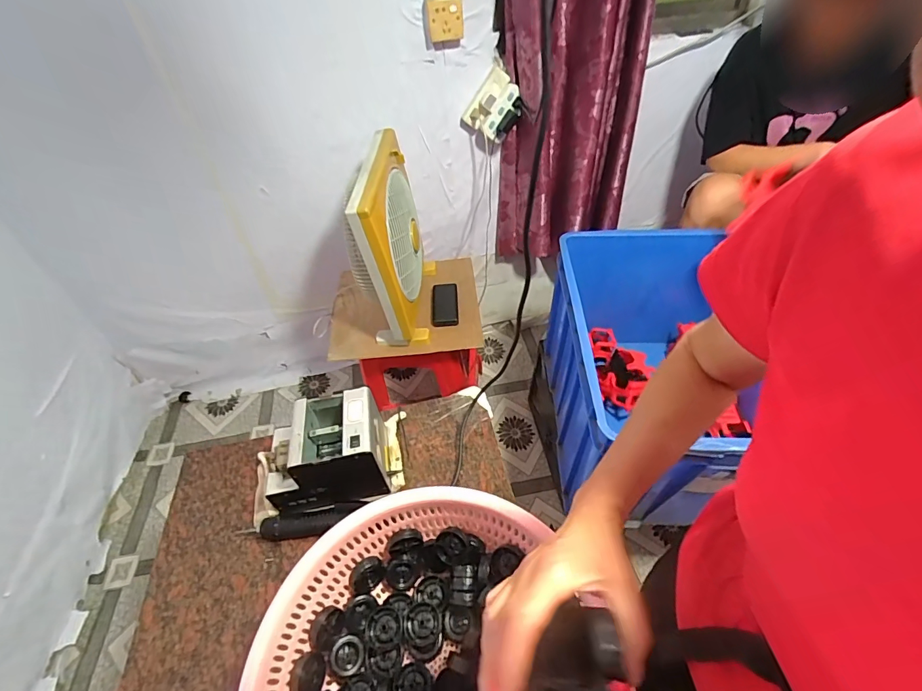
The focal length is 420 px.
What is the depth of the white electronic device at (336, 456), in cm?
68.9
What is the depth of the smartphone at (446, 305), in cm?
123.3
